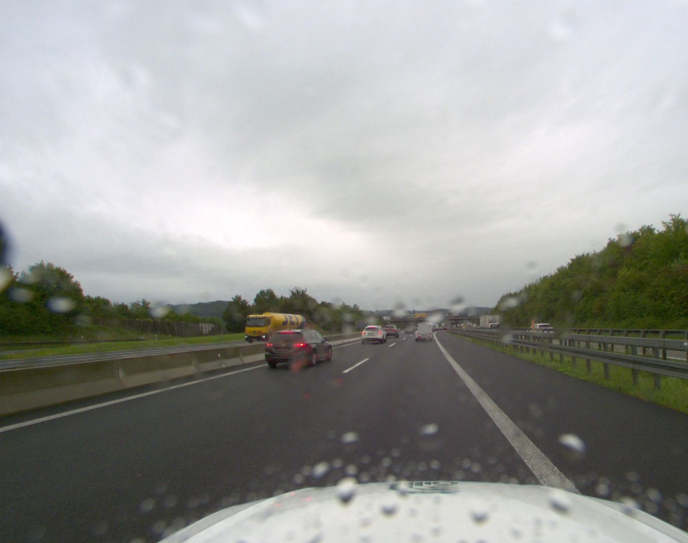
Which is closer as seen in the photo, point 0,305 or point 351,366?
point 351,366

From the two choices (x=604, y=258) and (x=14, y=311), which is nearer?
(x=604, y=258)

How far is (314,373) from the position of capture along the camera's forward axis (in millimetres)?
14025

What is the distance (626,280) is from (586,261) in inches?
787

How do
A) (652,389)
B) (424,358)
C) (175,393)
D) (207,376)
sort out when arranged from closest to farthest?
(652,389) < (175,393) < (207,376) < (424,358)

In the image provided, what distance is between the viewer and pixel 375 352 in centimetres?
2499

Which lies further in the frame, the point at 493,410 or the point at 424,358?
the point at 424,358

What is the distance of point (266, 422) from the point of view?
6.82 metres

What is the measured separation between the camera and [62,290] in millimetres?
69587

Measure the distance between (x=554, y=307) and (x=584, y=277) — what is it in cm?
1287

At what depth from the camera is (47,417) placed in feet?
26.7

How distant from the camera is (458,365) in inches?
599

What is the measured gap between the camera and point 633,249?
170 ft

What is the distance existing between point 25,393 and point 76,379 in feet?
3.85

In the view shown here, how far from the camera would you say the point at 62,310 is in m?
68.8

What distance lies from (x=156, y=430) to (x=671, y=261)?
47.0 metres

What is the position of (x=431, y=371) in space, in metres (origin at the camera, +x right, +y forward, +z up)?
(3.01, 13.59, -3.32)

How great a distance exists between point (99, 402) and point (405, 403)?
21.7 ft

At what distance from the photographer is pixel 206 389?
1115 centimetres

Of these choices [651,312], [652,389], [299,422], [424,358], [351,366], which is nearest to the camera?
[299,422]

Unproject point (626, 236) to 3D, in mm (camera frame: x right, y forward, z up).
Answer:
(42535, 57553, 5512)

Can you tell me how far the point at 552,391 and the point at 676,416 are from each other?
9.69 feet

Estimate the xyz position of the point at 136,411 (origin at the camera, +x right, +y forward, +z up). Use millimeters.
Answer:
(-3828, 8477, -2657)
